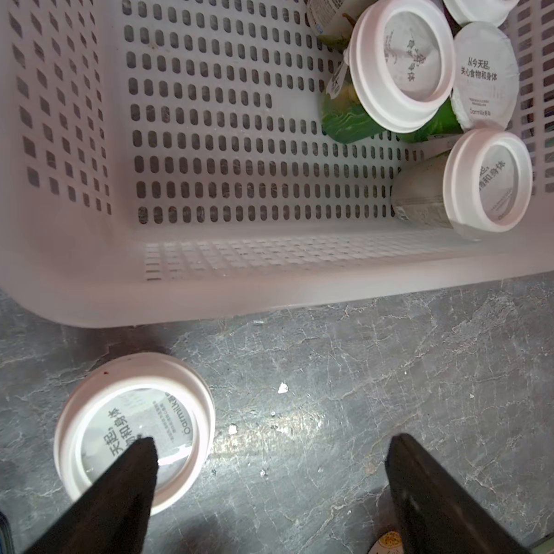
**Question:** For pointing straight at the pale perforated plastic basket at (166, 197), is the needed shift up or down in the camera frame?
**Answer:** Up

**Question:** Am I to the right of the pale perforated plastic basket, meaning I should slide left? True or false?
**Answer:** True

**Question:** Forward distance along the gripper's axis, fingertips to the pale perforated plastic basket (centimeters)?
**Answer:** 15.1 cm

